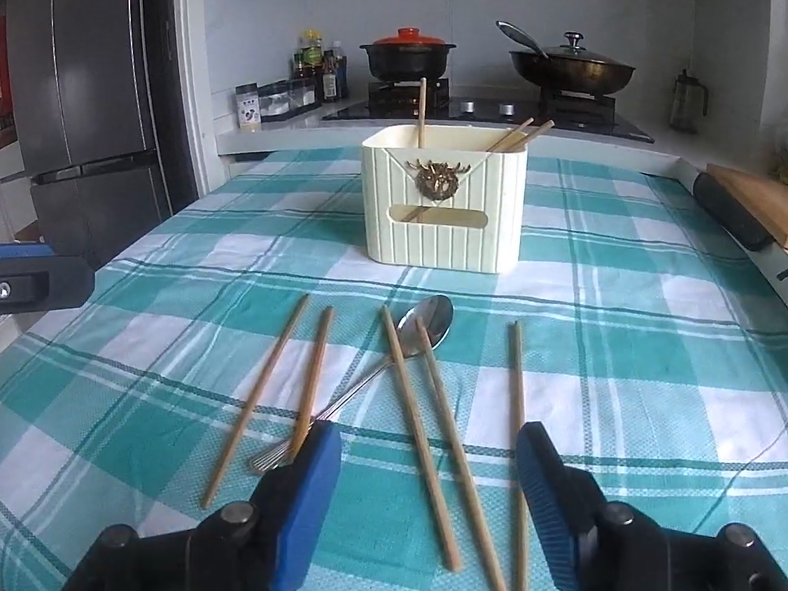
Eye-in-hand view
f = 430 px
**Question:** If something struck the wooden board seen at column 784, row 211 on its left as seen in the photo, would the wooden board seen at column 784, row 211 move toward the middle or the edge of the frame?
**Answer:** The edge

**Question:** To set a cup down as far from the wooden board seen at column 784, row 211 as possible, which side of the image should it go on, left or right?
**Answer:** Left

